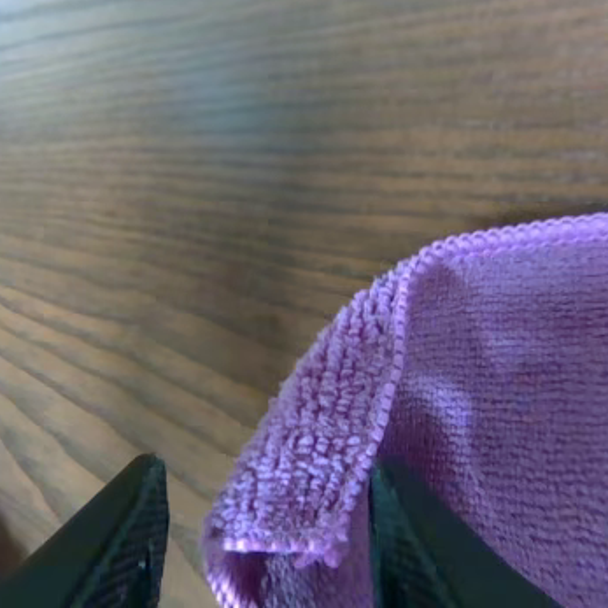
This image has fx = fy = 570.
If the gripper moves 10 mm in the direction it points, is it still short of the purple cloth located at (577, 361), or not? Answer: Yep
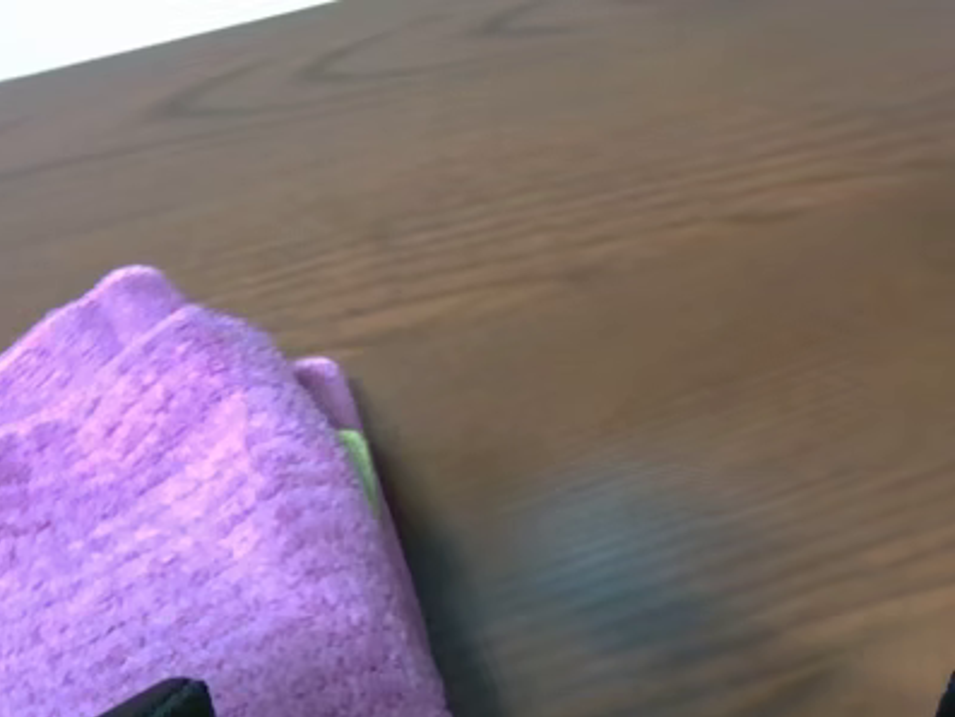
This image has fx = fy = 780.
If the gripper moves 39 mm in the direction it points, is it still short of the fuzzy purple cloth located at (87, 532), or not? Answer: Yep
